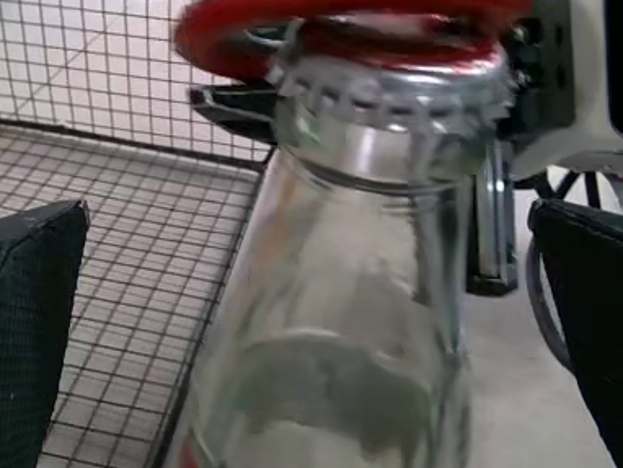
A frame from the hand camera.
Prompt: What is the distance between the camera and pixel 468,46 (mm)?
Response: It's 73 mm away.

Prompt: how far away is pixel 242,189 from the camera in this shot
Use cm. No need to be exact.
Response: I'd say 37 cm.

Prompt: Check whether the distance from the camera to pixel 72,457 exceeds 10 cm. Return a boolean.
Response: True

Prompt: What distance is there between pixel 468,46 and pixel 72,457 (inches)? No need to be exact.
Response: Around 8 in, point to point.

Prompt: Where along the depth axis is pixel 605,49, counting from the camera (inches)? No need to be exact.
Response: Around 6 in.

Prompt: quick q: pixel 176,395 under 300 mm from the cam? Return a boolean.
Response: True

